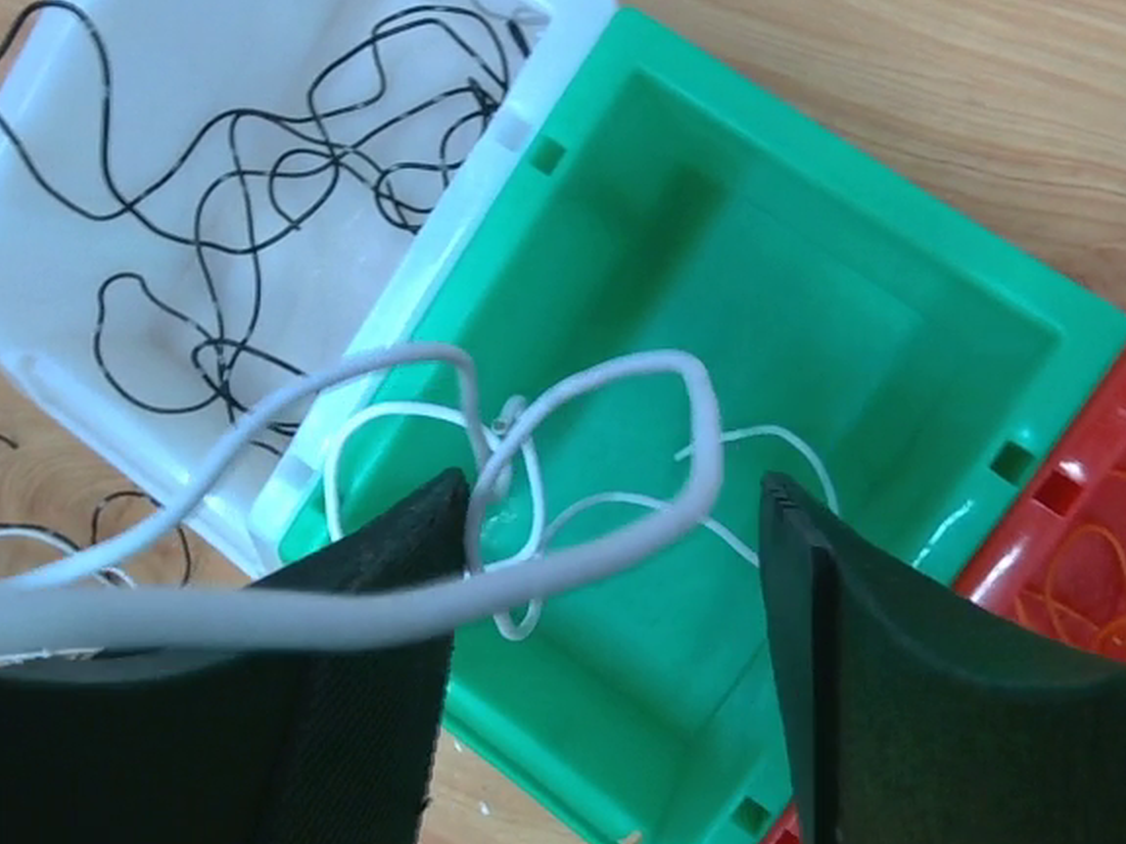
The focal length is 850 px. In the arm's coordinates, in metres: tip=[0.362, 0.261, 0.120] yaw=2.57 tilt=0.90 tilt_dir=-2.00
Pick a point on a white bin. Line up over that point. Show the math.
White bin: pixel (228, 0)
Spot straight below the gripper: (690, 457)
Gap right in the image ≈ -0.119 m
Gap up in the image ≈ 0.122 m
Image right, in the arm's axes = (cos(yaw), sin(yaw)) = (cos(2.57), sin(2.57)) = (-0.841, 0.541)
Image up, in the arm's axes = (-sin(yaw), cos(yaw)) = (-0.541, -0.841)
Move = gap right * image right + gap up * image up = -0.119 * (-0.841, 0.541) + 0.122 * (-0.541, -0.841) = (0.034, -0.167) m
Goal = tip + move = (0.362, 0.261) + (0.034, -0.167) = (0.396, 0.094) m
Distance to move = sqrt(0.034^2 + (-0.167)^2) = 0.170 m
Lined up to begin with (within 0.02 m)? 0.170 >= 0.02, so no
